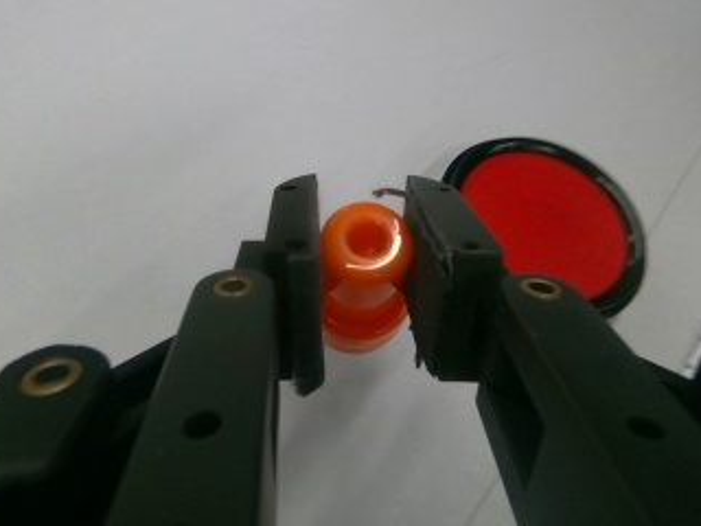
**Please tell me the depth of point (520, 496) as seen from the camera.
1: 72 mm
2: 47 mm**
1

**Please tell me the depth of point (336, 29) as seen from the camera.
1: 349 mm
2: 194 mm**
2

**Please tell me the depth of point (380, 364) as seen from the camera.
1: 78 mm
2: 134 mm**
2

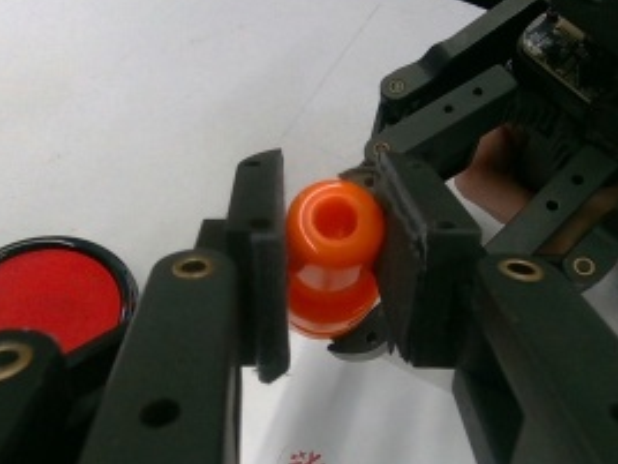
**Please tell me the depth of point (416, 91) as seen from the camera.
1: 87 mm
2: 153 mm**
2

**Please tell me the depth of point (252, 393) as seen from the camera.
1: 329 mm
2: 190 mm**
2

**Please tell me the depth of point (529, 322) as seen from the camera.
1: 64 mm
2: 103 mm**
1

